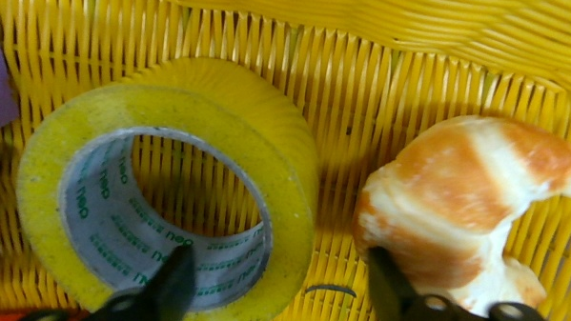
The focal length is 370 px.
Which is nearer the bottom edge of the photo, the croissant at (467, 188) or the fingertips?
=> The fingertips.
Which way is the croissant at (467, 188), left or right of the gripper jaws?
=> Right.
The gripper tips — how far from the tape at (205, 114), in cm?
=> 7.9 centimeters.
